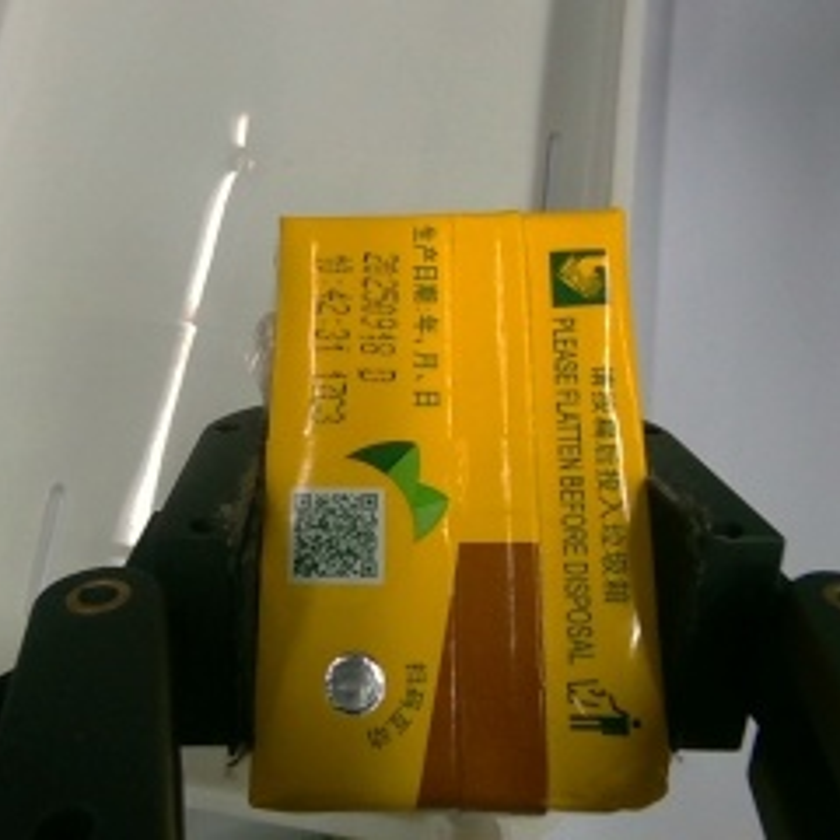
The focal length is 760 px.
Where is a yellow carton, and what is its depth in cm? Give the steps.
Location: (460, 691)
Endpoints: (267, 511), (642, 511)
Span in pixels = 642 - 267 = 375 px
Physical span ≈ 4.1 cm
Distance = focal length * physical span / span in pixels = 760 * 4.1 / 375 = 8.3 cm
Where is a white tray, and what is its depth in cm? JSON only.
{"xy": [5, 306], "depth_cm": 21.6}
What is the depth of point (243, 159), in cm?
22.1
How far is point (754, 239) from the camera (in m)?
0.202
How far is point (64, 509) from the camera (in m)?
0.200
